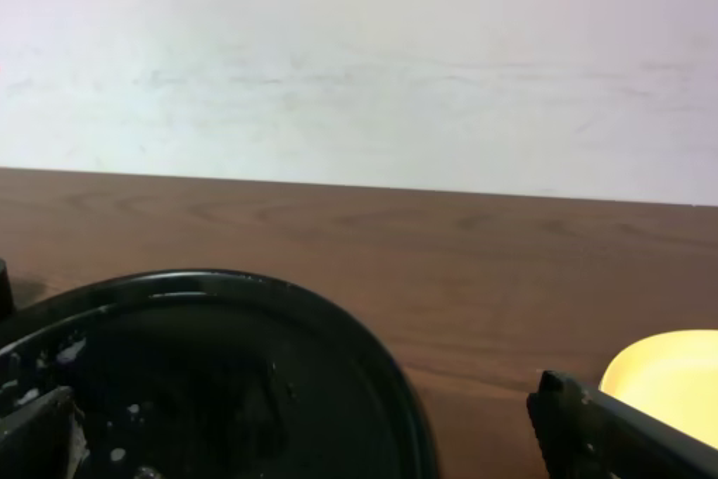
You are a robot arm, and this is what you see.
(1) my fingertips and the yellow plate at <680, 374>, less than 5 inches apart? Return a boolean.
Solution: False
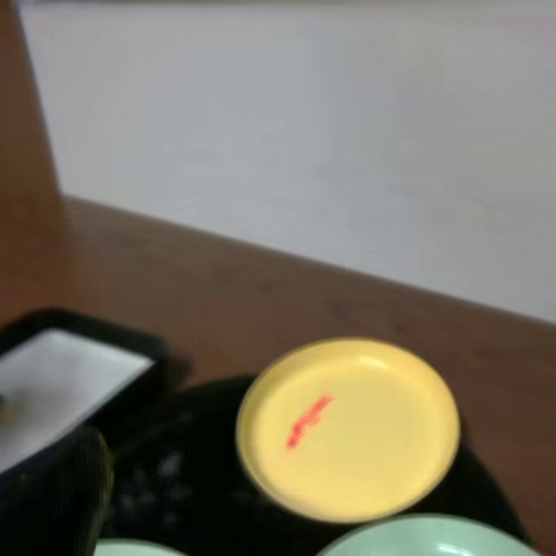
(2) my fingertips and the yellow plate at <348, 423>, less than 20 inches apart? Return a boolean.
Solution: True
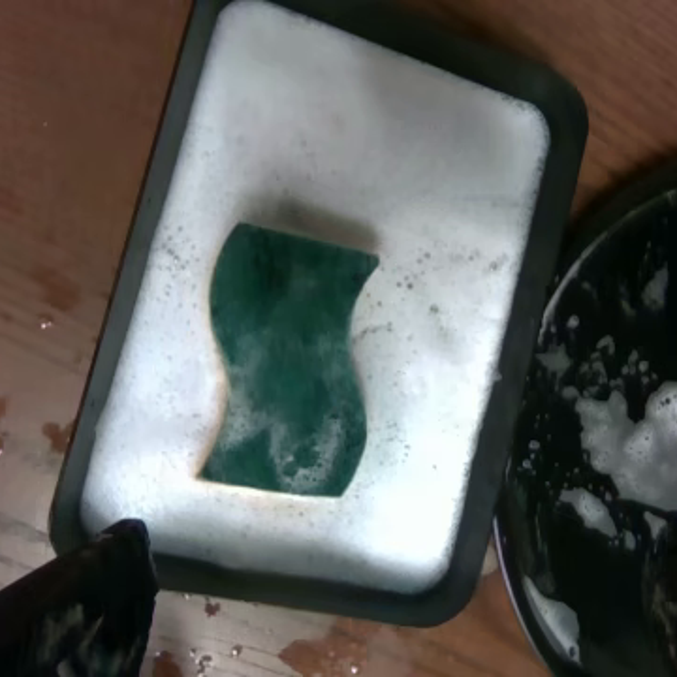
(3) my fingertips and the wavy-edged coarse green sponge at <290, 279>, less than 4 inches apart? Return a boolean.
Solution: False
